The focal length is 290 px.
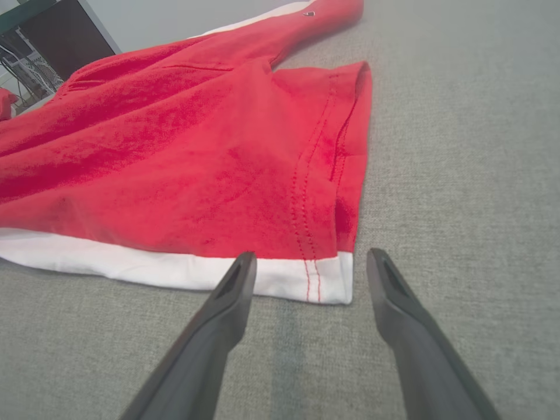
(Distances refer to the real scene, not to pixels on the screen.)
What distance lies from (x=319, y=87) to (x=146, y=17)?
76.4cm

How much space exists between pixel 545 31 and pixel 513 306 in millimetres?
176

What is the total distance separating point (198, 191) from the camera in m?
0.155

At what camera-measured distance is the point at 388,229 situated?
112mm

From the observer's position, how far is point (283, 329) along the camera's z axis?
0.346 feet

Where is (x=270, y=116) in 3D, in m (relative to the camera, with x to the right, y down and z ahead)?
(-0.005, -0.050, 0.161)

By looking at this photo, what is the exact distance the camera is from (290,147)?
0.147m

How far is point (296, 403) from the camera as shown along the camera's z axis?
89 millimetres

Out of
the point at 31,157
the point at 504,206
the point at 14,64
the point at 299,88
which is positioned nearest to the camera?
the point at 504,206

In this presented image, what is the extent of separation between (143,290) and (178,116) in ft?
0.388

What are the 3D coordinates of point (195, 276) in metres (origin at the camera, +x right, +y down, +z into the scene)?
(-0.039, 0.031, 0.136)

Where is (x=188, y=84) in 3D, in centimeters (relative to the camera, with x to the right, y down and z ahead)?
(-6.6, -9.2, 22.6)

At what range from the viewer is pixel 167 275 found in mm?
143

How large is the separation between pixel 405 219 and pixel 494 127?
0.204 ft

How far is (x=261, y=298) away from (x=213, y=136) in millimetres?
112

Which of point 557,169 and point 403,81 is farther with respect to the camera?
point 403,81

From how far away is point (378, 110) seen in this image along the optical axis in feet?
0.511

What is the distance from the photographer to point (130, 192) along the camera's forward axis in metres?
0.174

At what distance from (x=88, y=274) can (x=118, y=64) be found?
0.682 ft

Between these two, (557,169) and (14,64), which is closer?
(557,169)

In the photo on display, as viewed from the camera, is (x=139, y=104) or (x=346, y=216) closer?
(x=346, y=216)

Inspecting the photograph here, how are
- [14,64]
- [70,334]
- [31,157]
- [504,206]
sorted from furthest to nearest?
[14,64]
[31,157]
[70,334]
[504,206]

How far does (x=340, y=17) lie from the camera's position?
0.793 ft
